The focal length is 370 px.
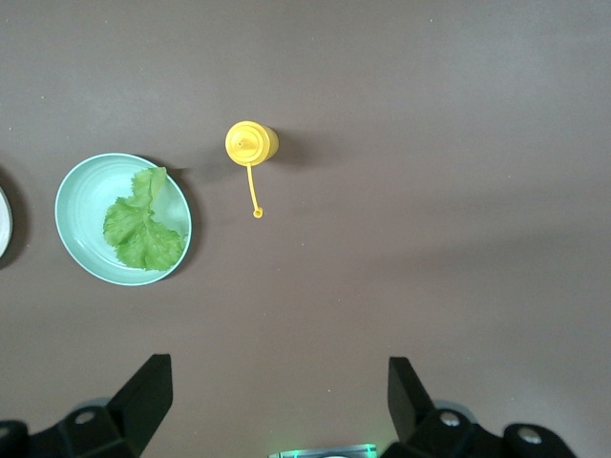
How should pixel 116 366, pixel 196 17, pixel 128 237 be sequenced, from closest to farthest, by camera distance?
1. pixel 196 17
2. pixel 128 237
3. pixel 116 366

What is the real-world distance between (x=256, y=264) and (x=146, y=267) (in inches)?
6.56

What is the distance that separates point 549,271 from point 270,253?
1.440 feet

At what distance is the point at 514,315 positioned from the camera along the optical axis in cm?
59.6

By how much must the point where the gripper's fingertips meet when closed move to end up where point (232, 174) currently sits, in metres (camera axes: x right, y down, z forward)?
(-0.100, -0.143, 0.379)

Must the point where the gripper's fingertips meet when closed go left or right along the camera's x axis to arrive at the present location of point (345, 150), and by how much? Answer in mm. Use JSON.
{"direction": "right", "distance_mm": 65}

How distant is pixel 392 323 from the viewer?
0.600m

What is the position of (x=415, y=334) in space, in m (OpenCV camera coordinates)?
(0.177, 0.171, 0.605)

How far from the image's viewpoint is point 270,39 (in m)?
0.497

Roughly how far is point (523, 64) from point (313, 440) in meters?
0.687

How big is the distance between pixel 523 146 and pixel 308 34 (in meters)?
0.344

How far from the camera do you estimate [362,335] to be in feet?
1.987

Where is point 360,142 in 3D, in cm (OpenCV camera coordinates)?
(7.5, -12.6, 53.0)

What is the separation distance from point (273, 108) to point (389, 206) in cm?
22.0

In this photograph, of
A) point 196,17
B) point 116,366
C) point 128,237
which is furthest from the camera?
point 116,366

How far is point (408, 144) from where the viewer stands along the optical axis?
1.742ft

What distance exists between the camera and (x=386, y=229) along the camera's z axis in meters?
0.562

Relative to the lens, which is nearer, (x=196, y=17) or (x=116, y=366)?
(x=196, y=17)

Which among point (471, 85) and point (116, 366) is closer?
point (471, 85)

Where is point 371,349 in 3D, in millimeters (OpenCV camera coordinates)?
(106, 198, 612)

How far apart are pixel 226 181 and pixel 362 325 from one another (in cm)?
31.3

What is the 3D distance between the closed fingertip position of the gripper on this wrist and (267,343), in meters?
0.468

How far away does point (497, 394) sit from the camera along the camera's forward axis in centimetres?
63.2

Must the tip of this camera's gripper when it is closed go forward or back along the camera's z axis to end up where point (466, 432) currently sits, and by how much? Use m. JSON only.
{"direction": "back", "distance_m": 0.066}

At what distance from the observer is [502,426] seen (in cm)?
64.8

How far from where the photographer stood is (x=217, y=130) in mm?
527

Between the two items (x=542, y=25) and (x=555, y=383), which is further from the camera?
(x=555, y=383)
